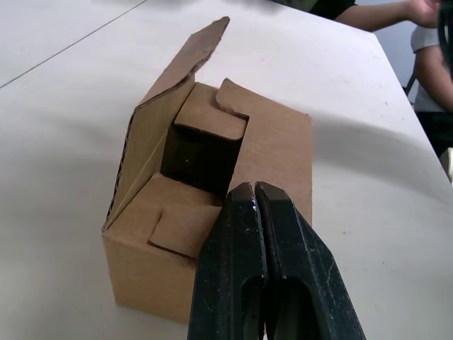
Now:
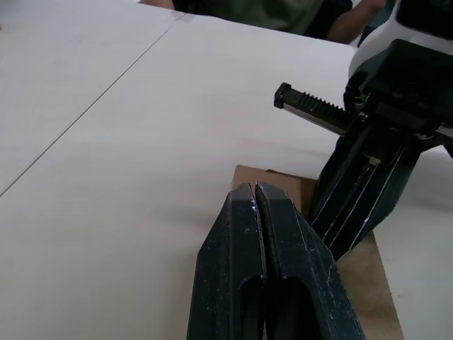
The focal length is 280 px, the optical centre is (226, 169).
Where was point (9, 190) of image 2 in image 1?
out of view
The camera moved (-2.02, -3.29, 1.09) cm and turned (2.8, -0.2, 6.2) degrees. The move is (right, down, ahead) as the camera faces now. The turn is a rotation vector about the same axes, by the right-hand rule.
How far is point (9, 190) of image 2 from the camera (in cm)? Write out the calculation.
Match in image 1: out of view, so can't triangulate
Depth ≈ 20.2 cm
